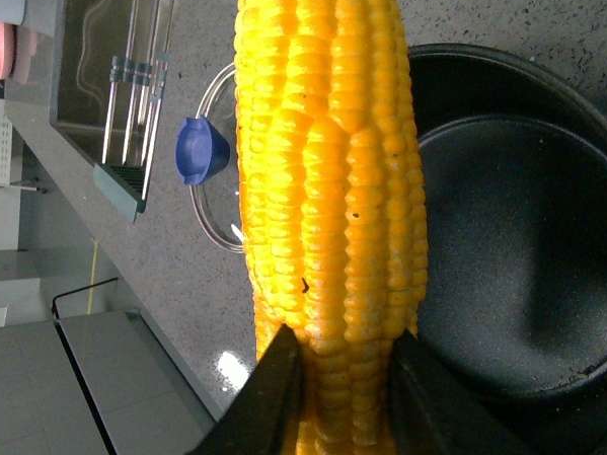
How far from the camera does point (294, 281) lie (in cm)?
8.6

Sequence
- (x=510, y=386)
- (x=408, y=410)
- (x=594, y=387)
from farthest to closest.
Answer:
1. (x=510, y=386)
2. (x=594, y=387)
3. (x=408, y=410)

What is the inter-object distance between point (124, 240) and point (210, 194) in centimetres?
25.7

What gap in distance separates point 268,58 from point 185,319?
0.403 metres

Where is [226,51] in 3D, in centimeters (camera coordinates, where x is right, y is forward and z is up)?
(-7.1, 37.3, 16.4)

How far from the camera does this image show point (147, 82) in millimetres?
507

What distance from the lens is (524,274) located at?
190 mm

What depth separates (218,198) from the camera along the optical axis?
38.7 centimetres

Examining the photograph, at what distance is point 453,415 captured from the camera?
66 millimetres

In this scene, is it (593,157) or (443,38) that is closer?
(593,157)

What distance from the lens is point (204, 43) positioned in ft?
1.321

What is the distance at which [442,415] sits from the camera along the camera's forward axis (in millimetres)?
66

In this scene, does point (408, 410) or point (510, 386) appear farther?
point (510, 386)

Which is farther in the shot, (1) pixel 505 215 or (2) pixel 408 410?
(1) pixel 505 215

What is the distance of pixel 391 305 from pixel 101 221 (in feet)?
2.212

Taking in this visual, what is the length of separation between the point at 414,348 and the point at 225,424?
0.041 meters

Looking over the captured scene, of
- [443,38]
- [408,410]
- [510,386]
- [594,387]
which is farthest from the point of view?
[443,38]

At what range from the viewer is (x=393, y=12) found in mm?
90

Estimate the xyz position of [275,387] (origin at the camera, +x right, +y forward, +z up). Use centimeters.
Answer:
(-0.5, 7.1, -2.9)

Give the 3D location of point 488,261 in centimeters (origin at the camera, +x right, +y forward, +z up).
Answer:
(9.3, 20.2, -1.7)

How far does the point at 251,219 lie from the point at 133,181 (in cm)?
50.8

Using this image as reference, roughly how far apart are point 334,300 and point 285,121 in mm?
39

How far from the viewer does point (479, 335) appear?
206mm
